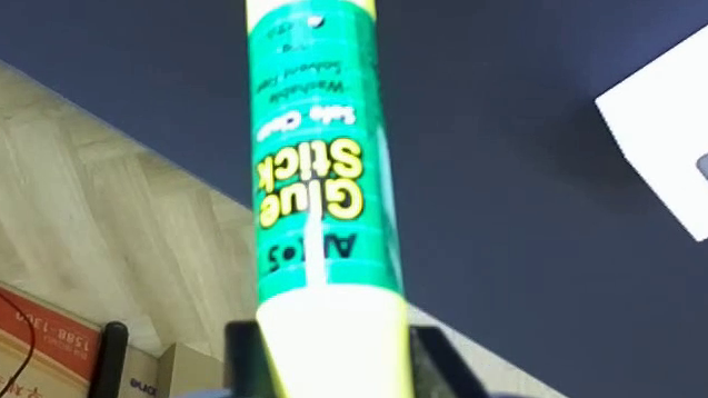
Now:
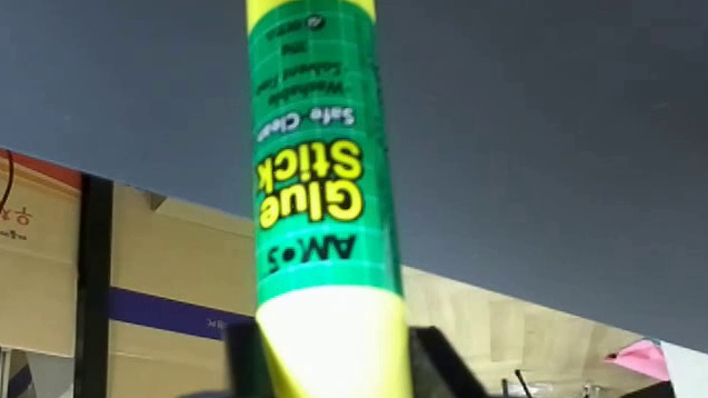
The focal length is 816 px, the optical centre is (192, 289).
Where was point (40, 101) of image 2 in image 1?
[119, 73]
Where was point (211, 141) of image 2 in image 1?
[225, 123]
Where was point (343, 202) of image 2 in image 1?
moved
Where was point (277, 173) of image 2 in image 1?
moved
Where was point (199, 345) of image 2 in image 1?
out of view
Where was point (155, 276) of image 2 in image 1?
out of view
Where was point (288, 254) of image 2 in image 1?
moved
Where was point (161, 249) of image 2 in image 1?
out of view
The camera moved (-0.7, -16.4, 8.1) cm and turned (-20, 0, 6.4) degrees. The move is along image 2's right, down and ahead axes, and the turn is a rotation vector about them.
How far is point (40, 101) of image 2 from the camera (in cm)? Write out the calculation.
In image 1: (119, 73)
Lens distortion: small
Corrected for the turn = (119, 73) rotated by (20, 0, -6.4) degrees = (61, -266)
Shift in y = -266 − 101 = -367 px
Pixels from centre = -266 − 289 = -555 px
Depth = (focal length × move down − pixels from centre × move ahead) / shift = (816 × (-16.4) − (-555) × 8.1) / (-367) = (-13382.4 − (-4495.5)) / (-367) = -8886.9 / (-367) = 24.2 cm
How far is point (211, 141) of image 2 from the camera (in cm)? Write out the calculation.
In image 1: (225, 123)
Lens distortion: small
Corrected for the turn = (225, 123) rotated by (20, 0, -6.4) degrees = (191, -214)
Shift in y = -214 − 141 = -355 px
Pixels from centre = -214 − 289 = -503 px
Depth = (focal length × move down − pixels from centre × move ahead) / shift = (816 × (-16.4) − (-503) × 8.1) / (-355) = (-13382.4 − (-4074.3)) / (-355) = -9308.1 / (-355) = 26.2 cm
